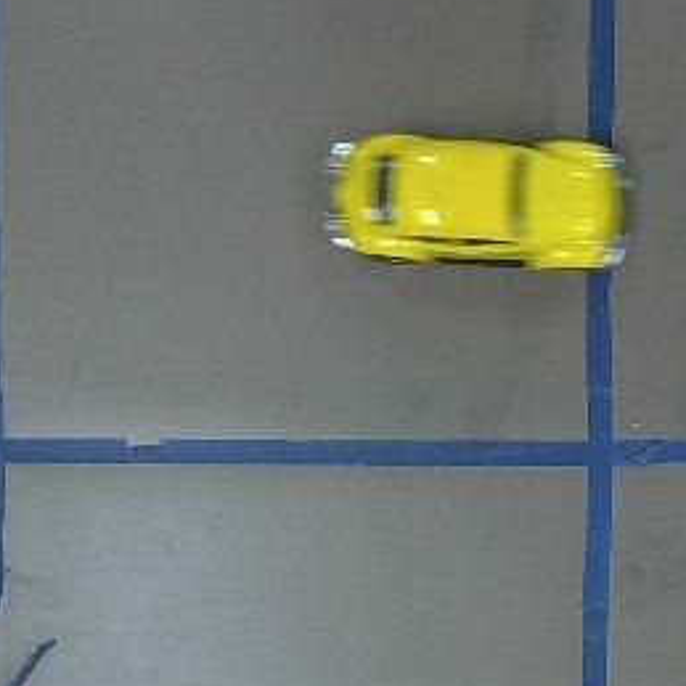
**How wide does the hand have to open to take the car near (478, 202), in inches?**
1.8 in

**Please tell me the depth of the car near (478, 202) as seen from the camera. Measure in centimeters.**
46.3 cm

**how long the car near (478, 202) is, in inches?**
4.5 in

